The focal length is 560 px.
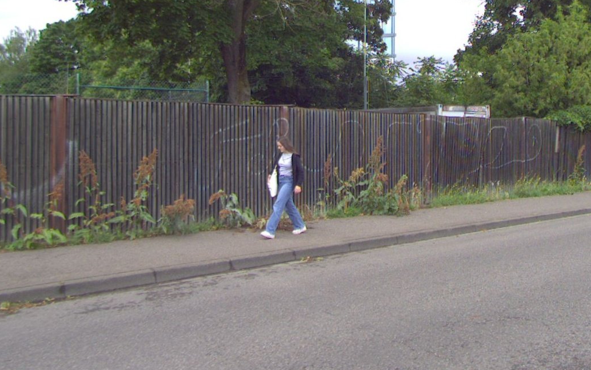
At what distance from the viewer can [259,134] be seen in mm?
10367

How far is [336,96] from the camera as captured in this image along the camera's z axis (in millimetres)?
37437

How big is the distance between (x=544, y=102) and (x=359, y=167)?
1246 centimetres

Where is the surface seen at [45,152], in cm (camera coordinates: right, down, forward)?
(-361, -46, 824)

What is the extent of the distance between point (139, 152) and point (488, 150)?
31.5ft

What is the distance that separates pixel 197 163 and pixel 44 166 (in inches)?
94.3

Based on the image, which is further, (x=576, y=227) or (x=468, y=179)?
(x=468, y=179)

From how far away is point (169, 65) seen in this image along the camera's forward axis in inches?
843

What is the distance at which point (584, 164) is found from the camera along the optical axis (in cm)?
1759

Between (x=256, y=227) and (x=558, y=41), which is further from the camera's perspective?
(x=558, y=41)

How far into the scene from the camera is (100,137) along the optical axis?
28.4 ft

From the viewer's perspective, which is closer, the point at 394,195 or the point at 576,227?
the point at 576,227

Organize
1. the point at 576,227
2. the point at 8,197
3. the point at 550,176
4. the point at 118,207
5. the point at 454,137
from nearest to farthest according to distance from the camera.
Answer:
the point at 8,197
the point at 118,207
the point at 576,227
the point at 454,137
the point at 550,176

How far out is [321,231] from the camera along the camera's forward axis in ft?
29.4

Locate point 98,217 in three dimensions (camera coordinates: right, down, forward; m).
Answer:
(-2.97, 0.46, 8.70)

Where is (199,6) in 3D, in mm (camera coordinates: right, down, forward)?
(-2936, -5278, 17030)

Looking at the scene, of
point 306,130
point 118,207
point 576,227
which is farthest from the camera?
point 306,130

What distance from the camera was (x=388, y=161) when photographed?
1233cm

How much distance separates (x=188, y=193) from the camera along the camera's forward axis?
9568mm

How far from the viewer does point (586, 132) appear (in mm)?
17573

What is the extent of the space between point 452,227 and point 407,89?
26066 mm

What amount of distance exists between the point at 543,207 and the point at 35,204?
9532 millimetres

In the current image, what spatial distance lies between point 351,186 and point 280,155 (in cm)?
324
